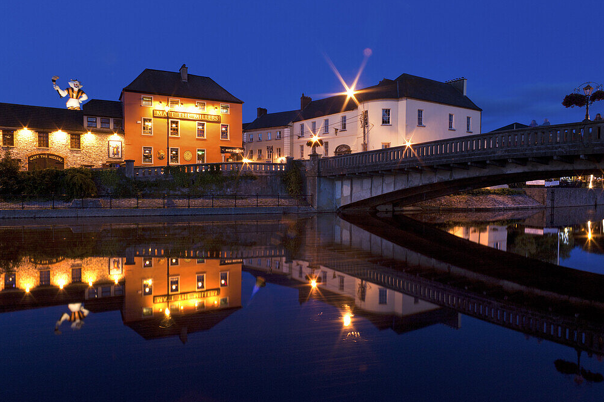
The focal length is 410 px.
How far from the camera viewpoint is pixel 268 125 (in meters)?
64.7

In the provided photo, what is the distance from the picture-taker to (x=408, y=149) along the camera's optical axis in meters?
24.5

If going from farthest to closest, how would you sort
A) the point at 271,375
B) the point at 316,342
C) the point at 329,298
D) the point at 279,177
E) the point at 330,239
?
the point at 279,177, the point at 330,239, the point at 329,298, the point at 316,342, the point at 271,375

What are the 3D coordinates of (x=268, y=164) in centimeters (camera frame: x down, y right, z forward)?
(-315, -286, 3532)

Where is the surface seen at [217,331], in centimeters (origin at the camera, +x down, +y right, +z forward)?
(170, -110, 536)

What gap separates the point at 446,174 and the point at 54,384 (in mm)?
22784

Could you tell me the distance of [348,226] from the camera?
67.7 feet

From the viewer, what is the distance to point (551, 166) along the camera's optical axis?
61.2 feet

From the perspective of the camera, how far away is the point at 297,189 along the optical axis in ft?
114

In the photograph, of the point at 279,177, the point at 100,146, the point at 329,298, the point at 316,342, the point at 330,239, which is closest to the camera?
the point at 316,342

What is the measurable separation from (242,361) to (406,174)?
23.5m

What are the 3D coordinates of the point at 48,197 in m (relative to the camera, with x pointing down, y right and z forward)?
(-0.24, -18.14, 29.67)

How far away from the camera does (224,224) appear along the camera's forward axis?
69.6ft

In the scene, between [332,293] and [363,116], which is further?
[363,116]

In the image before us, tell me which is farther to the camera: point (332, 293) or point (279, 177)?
point (279, 177)

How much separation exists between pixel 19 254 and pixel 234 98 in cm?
4286

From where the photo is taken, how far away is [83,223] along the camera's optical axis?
69.4 ft

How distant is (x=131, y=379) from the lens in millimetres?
3968

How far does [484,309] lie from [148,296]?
5.42 meters

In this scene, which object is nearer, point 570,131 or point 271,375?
point 271,375

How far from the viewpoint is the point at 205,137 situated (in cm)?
4902

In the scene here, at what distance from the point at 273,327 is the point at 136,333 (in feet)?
5.72

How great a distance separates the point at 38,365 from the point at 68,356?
0.99 ft
